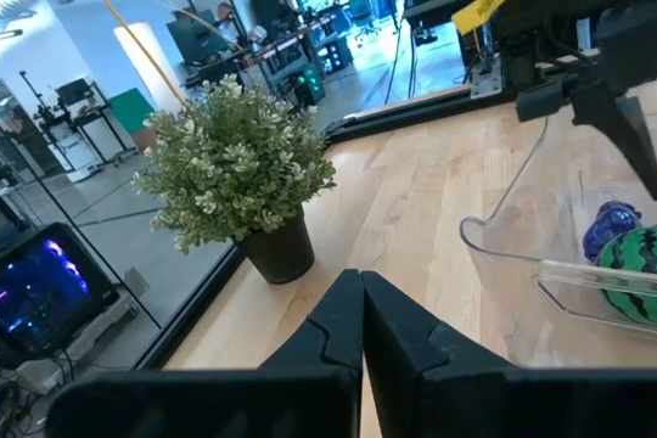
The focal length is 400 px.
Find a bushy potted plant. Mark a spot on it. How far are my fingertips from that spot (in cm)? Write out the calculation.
Where the fingertips would meet: pixel (364, 291), depth ≈ 11.0 cm
Bushy potted plant: pixel (240, 168), depth ≈ 33.0 cm
Ahead = object depth - fingertip depth = 33.0 - 11.0 = 22.0 cm
Right of the fingertips ≈ -8.4 cm
Down from the fingertips ≈ -6.4 cm
Distance = √(ahead² + right² + down²) = √(22.0² + (-8.4)² + (-6.4)²) = 24.4 cm
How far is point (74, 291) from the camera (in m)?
2.19
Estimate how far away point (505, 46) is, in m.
0.64
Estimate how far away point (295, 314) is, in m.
0.40
